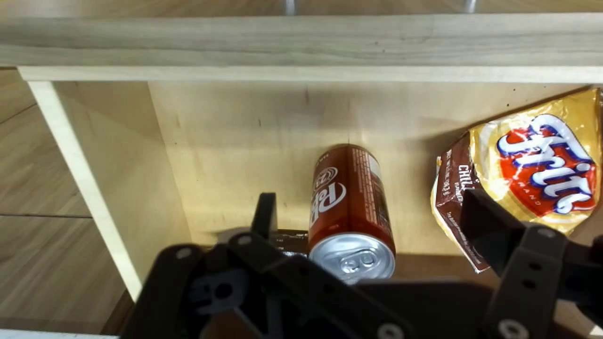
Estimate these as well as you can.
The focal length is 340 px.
What's the depth to the dark red Dr Pepper can seen at (348,203)? Round it. Write numbers in words.
Answer: twenty-two centimetres
Estimate the distance that separates pixel (436,287) and the dark red Dr Pepper can seen at (348,203). Round it. Write numbers in words.
Answer: thirteen centimetres
need distance pixel (20,70) to pixel (548,146)
Round it. Write numbers in words.
Answer: thirty-two centimetres
